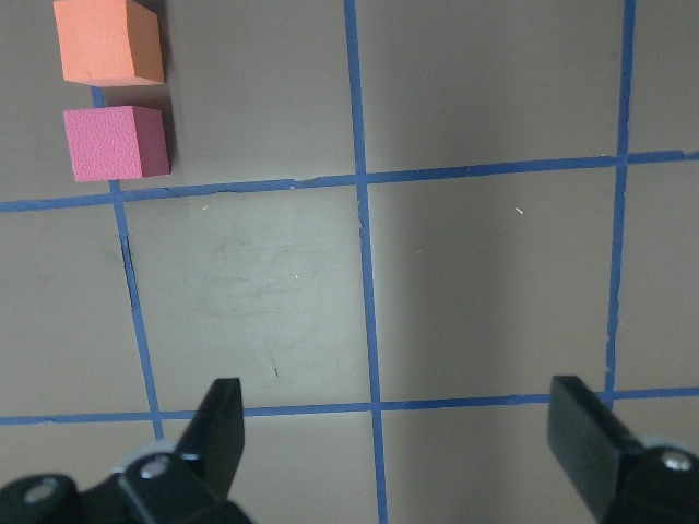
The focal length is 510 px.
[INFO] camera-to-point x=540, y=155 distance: 19 in
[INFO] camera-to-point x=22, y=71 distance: 19 in
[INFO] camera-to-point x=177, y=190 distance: 20 in
